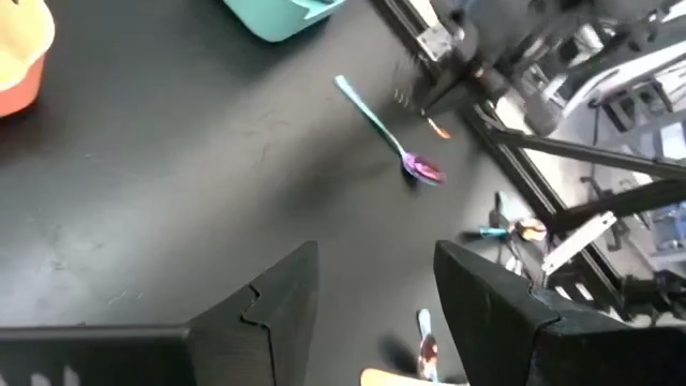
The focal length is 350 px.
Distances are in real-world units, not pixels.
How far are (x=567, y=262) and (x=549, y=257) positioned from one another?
0.116 metres

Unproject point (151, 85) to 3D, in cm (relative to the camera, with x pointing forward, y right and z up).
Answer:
(31.8, -18.0, 10.3)

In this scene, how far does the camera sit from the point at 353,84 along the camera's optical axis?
47.9cm

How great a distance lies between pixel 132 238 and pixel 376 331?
0.809 ft

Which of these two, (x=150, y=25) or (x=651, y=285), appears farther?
(x=651, y=285)

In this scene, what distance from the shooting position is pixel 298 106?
409 millimetres

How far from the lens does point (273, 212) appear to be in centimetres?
34.4

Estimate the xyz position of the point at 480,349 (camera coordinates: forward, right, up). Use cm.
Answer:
(7.8, 3.0, -3.5)

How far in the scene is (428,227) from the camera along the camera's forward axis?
18.36 inches

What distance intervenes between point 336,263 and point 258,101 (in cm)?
19.5

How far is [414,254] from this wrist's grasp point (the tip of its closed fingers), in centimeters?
33.9

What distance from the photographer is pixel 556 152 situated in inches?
23.06

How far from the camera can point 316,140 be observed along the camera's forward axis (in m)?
0.408

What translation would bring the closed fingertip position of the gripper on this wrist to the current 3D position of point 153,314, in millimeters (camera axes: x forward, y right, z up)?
(150, -155, -70)

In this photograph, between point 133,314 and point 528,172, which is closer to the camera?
point 133,314

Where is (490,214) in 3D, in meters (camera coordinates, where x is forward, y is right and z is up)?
(0.563, 0.234, -0.030)

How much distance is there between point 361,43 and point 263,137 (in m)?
0.253

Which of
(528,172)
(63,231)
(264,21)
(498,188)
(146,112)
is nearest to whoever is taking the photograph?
(63,231)

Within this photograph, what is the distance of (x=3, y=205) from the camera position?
0.764 ft

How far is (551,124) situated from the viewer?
31.5 centimetres

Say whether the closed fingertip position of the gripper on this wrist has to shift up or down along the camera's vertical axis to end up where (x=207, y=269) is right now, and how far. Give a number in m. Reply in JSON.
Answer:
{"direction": "down", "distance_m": 0.043}

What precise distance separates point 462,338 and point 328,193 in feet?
1.018

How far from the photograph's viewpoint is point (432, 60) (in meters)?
0.596

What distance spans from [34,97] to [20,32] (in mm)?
44

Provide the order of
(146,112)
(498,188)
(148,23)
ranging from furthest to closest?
(498,188) > (148,23) > (146,112)

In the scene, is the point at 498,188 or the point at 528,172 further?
the point at 528,172

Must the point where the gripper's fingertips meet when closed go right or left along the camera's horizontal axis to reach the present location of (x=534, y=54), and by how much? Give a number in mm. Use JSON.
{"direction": "right", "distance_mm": 152}
